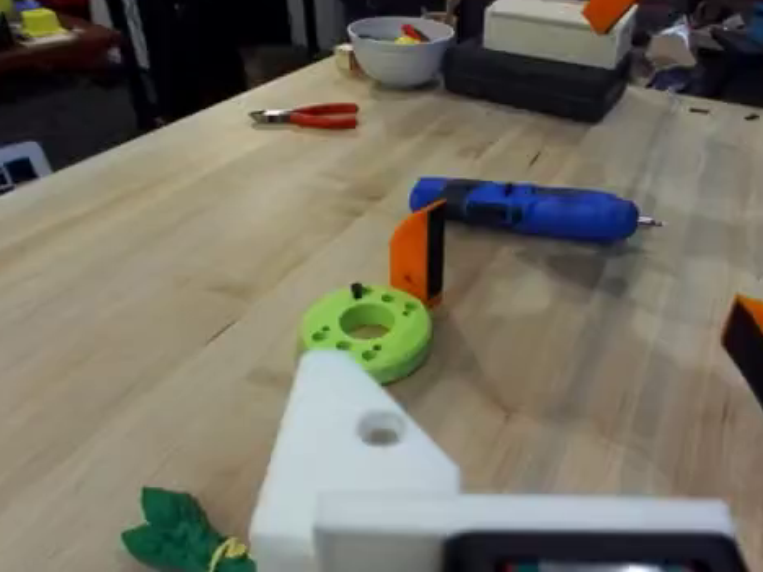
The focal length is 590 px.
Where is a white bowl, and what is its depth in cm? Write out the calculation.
Pixel: (403, 66)
Edges: (354, 52), (444, 52)
Size in pixels = 444 − 354 = 90 px
Actual size ≈ 12.4 cm
Distance from the camera = focal length × actual size / size in pixels = 590 × 12.4 / 90 = 81.3 cm
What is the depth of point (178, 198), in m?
0.58
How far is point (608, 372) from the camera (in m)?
0.41
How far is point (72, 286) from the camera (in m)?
0.46
